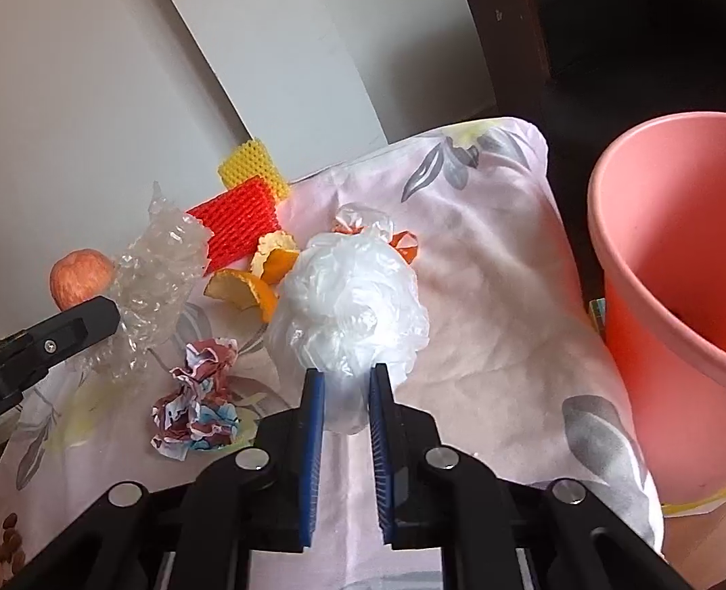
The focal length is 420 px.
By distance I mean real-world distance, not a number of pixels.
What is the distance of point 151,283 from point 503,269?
0.182 meters

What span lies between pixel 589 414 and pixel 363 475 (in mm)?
106

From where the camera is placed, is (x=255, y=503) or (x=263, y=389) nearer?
(x=255, y=503)

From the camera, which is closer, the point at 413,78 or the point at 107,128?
the point at 107,128

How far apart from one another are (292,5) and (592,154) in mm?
628

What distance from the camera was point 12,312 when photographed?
928 mm

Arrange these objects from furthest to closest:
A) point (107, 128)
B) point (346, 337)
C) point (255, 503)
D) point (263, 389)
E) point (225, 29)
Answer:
point (107, 128)
point (225, 29)
point (263, 389)
point (346, 337)
point (255, 503)

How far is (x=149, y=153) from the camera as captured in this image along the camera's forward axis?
85.4 centimetres

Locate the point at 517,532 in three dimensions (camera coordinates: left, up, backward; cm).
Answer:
(-3.0, -4.6, -6.7)

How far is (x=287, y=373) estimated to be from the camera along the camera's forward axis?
0.454 ft

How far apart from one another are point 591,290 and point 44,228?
4.201 ft

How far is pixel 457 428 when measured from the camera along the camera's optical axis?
0.183 metres

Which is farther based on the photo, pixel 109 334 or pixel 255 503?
pixel 109 334

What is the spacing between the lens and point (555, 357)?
0.178 metres

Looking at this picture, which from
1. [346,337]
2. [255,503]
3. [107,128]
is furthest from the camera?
[107,128]

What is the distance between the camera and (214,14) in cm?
63.4

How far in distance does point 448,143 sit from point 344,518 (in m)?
0.281

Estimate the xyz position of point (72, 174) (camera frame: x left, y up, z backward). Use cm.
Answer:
(70.3, 28.5, -80.1)

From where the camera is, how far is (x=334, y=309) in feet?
0.435

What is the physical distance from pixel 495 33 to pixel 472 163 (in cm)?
57.1

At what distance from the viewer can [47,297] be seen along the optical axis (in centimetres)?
95.2

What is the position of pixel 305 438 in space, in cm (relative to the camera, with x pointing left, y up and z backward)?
(1.3, -3.2, -8.9)

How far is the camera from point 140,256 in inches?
7.03
